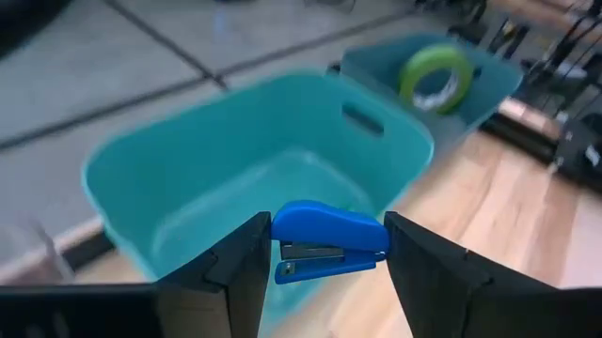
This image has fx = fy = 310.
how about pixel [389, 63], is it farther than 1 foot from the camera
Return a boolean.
True
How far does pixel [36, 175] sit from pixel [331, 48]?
~7.3 feet.
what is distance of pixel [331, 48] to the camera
~8.7 feet.
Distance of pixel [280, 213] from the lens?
~0.3 feet.
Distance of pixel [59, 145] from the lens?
~4.8 feet.
